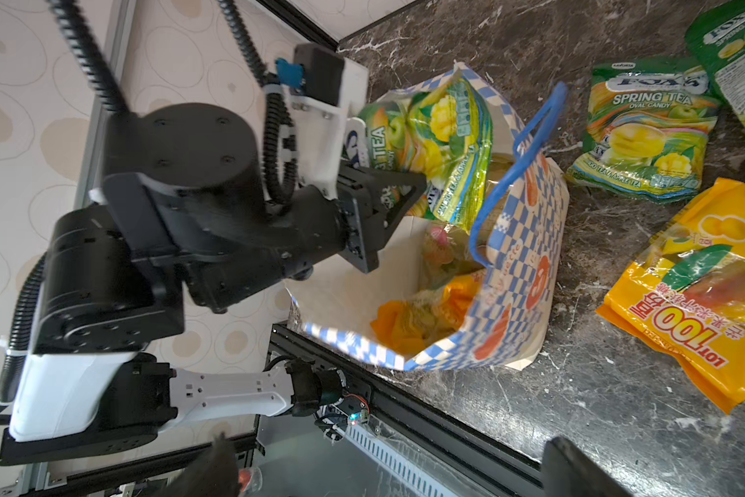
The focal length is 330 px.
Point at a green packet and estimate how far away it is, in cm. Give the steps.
Location: (652, 105)
Opposite edges: (629, 195), (663, 57)
Apparent size = √((663 − 629)² + (195 − 57)²) = 142 px
Actual size ≈ 15.7 cm
Distance = focal length × actual size / apparent size = 330 × 15.7 / 142 = 36.5 cm
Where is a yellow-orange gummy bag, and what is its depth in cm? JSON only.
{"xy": [740, 291], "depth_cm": 28.1}
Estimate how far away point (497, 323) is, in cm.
25.1
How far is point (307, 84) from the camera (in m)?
0.22
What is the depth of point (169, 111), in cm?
16.4
